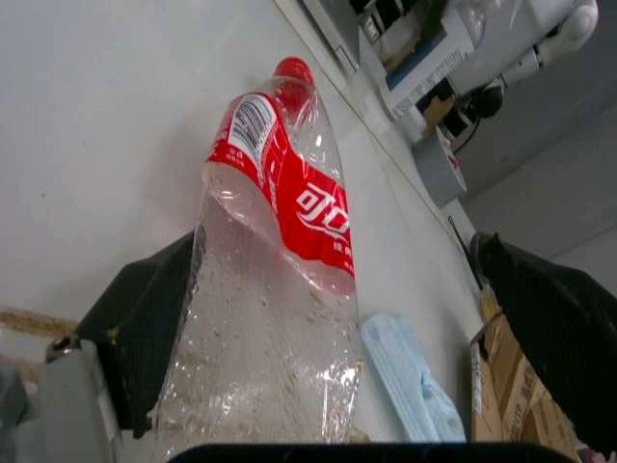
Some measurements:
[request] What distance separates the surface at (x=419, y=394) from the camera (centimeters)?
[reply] Approximately 21.8 centimeters.
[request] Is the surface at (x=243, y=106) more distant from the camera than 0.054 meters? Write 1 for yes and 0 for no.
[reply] 1
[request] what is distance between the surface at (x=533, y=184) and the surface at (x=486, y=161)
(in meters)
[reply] Best guess: 0.443 meters.
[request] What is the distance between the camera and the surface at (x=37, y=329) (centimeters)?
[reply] I'd say 8.9 centimeters.
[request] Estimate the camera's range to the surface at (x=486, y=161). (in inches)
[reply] Looks like 62.6 inches.
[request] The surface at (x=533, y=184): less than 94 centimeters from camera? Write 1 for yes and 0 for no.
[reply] 0
